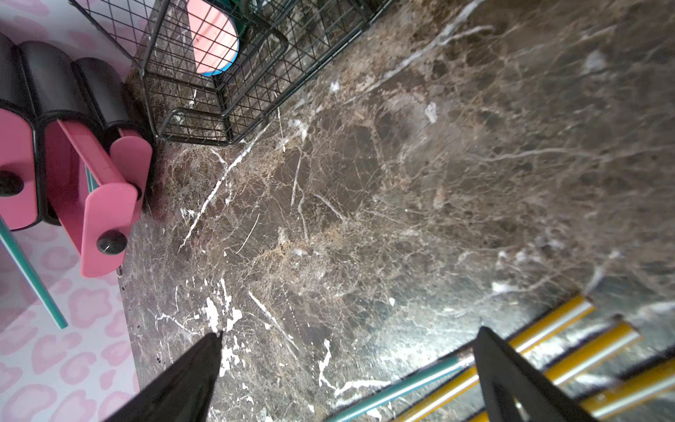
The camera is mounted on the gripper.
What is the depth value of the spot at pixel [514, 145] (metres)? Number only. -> 0.122
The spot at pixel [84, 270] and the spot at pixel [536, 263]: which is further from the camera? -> spot at pixel [84, 270]
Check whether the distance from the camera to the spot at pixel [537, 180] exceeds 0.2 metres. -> no
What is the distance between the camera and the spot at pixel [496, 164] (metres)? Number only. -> 0.127
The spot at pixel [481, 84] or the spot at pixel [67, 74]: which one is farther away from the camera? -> spot at pixel [67, 74]
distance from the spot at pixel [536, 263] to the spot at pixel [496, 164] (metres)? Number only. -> 0.052
